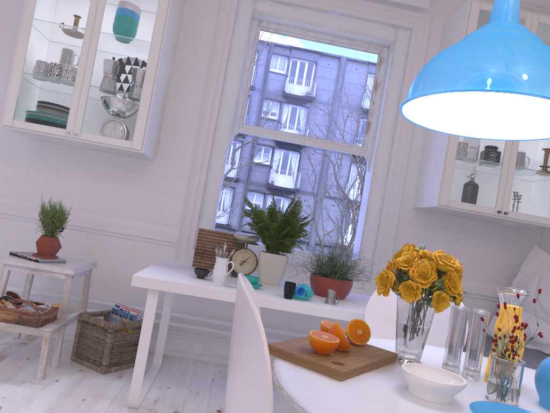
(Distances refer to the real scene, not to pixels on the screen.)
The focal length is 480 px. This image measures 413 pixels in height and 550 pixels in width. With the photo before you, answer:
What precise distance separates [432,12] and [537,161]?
126cm

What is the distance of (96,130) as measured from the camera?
277 centimetres

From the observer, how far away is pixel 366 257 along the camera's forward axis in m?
3.31

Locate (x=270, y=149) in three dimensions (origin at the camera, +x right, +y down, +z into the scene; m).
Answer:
(-0.06, -0.79, 6.61)

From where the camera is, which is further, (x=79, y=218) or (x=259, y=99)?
(x=259, y=99)

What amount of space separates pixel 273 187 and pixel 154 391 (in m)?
4.34

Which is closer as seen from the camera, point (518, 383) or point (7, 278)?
point (518, 383)

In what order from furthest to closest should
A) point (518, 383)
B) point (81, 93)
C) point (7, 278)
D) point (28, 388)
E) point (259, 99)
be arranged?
1. point (259, 99)
2. point (81, 93)
3. point (7, 278)
4. point (28, 388)
5. point (518, 383)

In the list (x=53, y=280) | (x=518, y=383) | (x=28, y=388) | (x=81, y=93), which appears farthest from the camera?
(x=53, y=280)

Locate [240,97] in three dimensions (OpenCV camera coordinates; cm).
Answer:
(-25, -77, 337)

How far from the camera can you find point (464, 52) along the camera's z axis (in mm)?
1382

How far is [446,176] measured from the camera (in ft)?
9.58

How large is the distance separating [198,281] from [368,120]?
71.7 inches

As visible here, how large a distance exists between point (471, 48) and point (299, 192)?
5254mm

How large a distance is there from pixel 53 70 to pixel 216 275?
156 centimetres

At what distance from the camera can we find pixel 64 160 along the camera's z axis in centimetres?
314

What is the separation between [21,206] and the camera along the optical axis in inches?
122

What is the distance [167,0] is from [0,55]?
4.02ft

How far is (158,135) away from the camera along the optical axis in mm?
3150

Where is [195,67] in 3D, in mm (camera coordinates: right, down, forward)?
(-535, -938, 3220)

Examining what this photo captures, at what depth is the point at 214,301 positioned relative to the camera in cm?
319

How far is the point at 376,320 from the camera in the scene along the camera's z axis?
81.1 inches
